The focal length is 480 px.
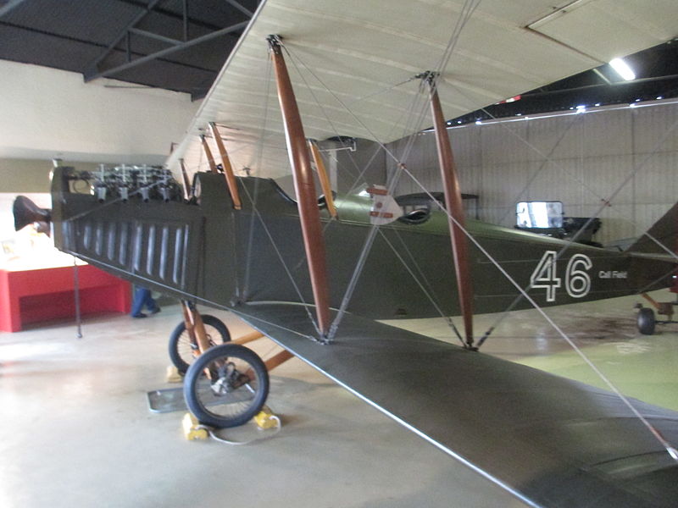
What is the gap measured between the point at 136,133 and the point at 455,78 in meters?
7.99

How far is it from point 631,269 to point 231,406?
170 inches

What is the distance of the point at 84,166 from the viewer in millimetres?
8977

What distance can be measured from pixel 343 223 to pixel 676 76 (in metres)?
8.89

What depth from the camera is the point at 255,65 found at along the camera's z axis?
312 centimetres

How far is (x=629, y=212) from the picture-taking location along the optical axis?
34.8 ft

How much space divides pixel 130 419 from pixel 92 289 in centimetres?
562

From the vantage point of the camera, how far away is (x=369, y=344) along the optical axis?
2650mm

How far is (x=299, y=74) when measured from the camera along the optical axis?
318 centimetres

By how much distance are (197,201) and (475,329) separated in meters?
3.79

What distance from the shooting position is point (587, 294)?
16.1 ft

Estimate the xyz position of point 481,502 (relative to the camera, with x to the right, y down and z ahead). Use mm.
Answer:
(709, 1234, 2387)

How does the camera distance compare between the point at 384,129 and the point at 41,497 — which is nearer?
the point at 41,497

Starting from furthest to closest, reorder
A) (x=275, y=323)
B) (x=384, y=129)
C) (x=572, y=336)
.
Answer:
(x=572, y=336), (x=384, y=129), (x=275, y=323)

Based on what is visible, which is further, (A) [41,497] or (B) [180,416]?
(B) [180,416]

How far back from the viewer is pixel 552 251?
186 inches

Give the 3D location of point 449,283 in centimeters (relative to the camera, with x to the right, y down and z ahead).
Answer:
(101, 27, 440)

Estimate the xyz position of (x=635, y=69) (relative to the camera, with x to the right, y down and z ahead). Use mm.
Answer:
(5965, -3712, 9688)

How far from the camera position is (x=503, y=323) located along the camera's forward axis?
668 cm

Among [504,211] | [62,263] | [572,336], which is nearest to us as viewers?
[572,336]

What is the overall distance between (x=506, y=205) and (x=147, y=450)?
1083 cm

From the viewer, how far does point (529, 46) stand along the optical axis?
2787 mm

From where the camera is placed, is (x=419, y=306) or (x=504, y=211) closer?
(x=419, y=306)
